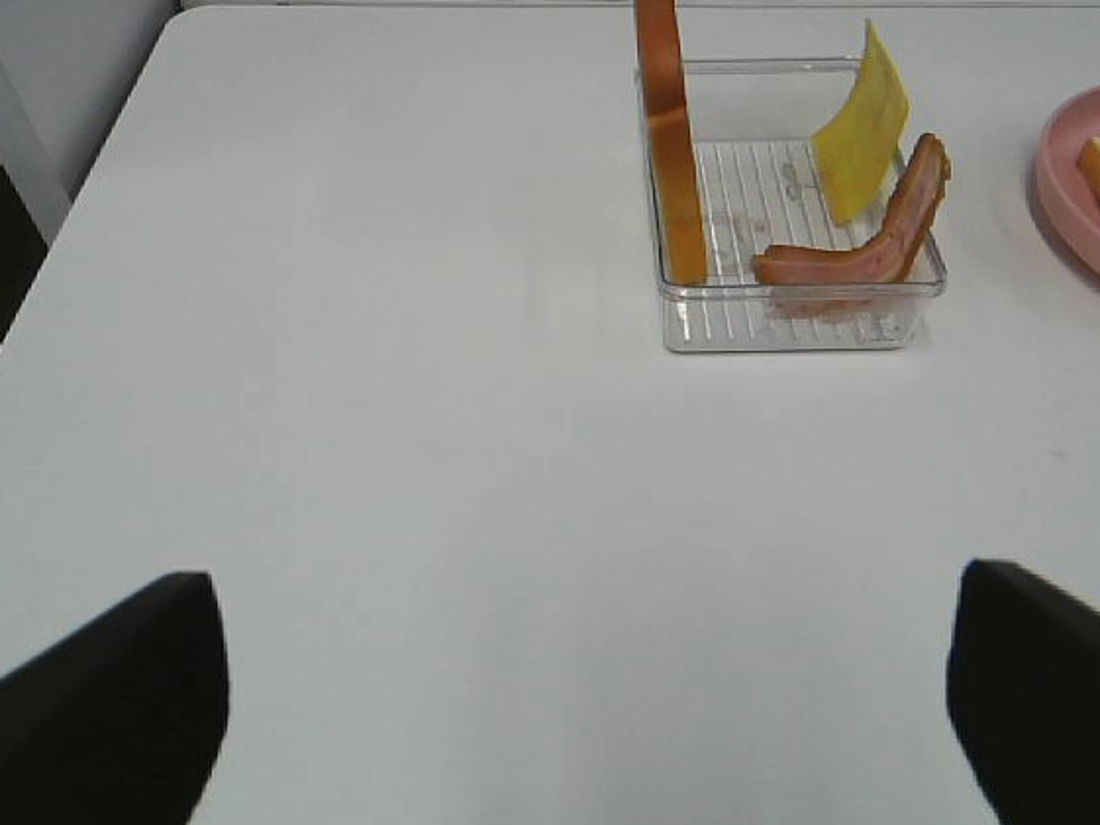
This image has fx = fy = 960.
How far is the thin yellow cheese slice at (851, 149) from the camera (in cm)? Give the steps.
True size: about 8.4 cm
Opposite edges: (827, 203), (893, 61)
Apparent size = sqrt((893 - 827)^2 + (203 - 61)^2) = 157 px
Distance from the camera = focal length * true size / apparent size = 960 * 8.4 / 157 = 51.4 cm
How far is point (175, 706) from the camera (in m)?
0.106
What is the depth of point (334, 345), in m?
0.482
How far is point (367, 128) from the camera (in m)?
0.601
